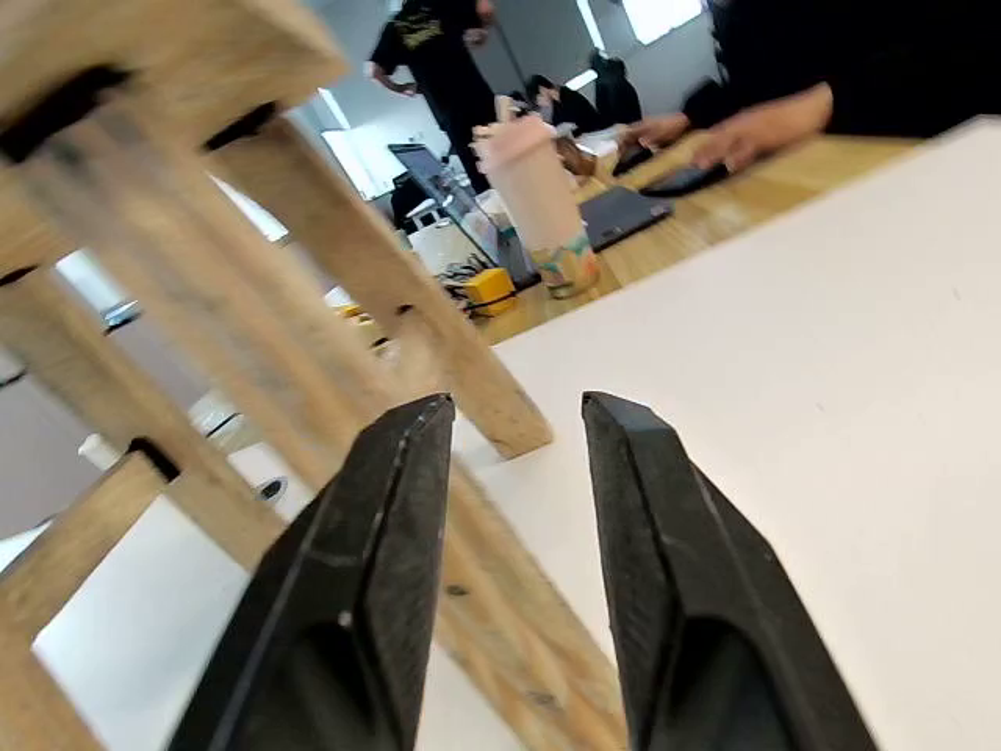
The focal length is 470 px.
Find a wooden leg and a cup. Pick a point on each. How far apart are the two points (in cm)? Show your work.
Wooden leg: at (47, 327), depth ≈ 20.1 cm
Cup: at (520, 163), depth ≈ 47.0 cm
Offset across the image ≈ 28.8 cm
Depth offset = 47.0 − 20.1 = 26.9 cm
Straight-line distance = √(offset across the image² + depth offset²) = √(28.8² + 26.9²) = 39.4 cm
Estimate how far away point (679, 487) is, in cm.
6.5
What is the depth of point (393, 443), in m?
0.073
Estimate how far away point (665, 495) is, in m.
0.064
